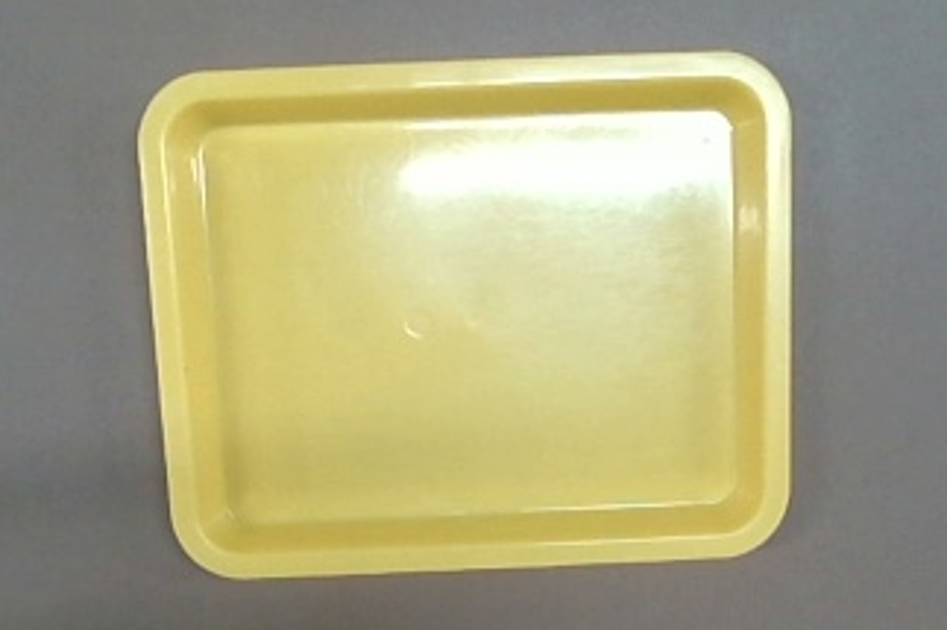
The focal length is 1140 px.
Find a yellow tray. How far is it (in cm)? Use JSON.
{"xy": [470, 317], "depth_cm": 61.8}
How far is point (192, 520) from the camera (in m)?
0.61
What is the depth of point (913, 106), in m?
0.60
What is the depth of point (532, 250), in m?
0.61
